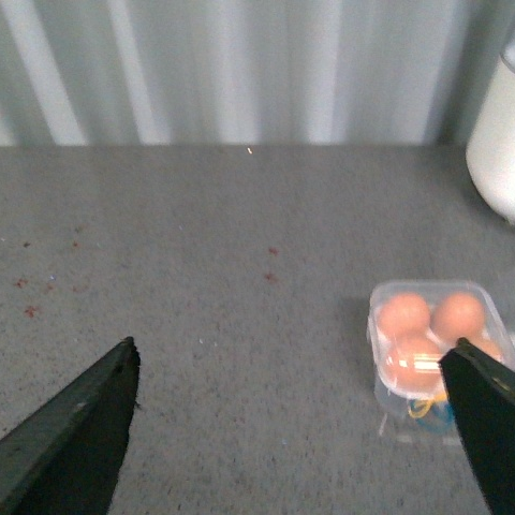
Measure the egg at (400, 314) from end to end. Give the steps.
Real span ≈ 4.4 cm
Opposite edges: (377, 320), (428, 309)
Span in pixels = √((428 - 377)² + (320 - 309)²) = 52 px
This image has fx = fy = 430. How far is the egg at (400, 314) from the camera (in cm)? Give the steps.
Distance = focal length · real span / span in pixels = 430 · 4.4 / 52 = 36.4 cm
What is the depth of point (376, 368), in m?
0.337
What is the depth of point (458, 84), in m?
0.649
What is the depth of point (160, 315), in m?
0.440
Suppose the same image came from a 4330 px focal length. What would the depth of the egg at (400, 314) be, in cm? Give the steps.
Distance = focal length · real span / span in pixels = 4330 · 4.4 / 52 = 366.4 cm
